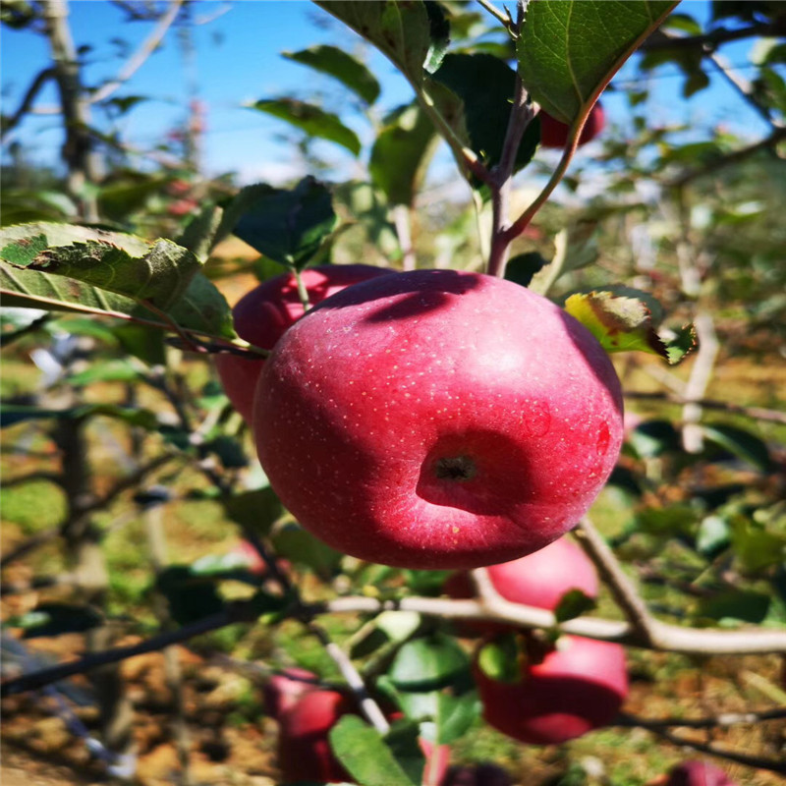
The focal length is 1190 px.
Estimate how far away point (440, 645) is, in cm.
44.0
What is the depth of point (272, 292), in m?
0.347
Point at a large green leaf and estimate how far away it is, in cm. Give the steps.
Pixel: (486, 104)
Opposite edges: (459, 54), (521, 167)
Size in pixels = √((521 − 459)² + (167 − 54)²) = 129 px
True size ≈ 3.4 cm
Depth = focal length × true size ÷ size in pixels = 1190 × 3.4 ÷ 129 = 31.4 cm
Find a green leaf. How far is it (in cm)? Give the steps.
Pixel: (626, 322)
Opposite edges: (569, 297), (689, 351)
Size in pixels = √((689 − 569)² + (351 − 297)²) = 132 px
True size ≈ 3.2 cm
Depth = focal length × true size ÷ size in pixels = 1190 × 3.2 ÷ 132 = 28.8 cm
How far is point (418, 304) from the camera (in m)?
0.280
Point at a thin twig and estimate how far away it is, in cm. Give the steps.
Pixel: (617, 581)
Opposite edges: (581, 522), (653, 643)
Size in pixels = √((653 − 581)² + (643 − 522)²) = 141 px
True size ≈ 4.2 cm
Depth = focal length × true size ÷ size in pixels = 1190 × 4.2 ÷ 141 = 35.4 cm
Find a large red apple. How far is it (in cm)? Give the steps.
Pixel: (436, 421)
Opposite edges: (253, 418), (619, 421)
Size in pixels = √((619 − 253)² + (421 − 418)²) = 366 px
True size ≈ 8.5 cm
Depth = focal length × true size ÷ size in pixels = 1190 × 8.5 ÷ 366 = 27.6 cm
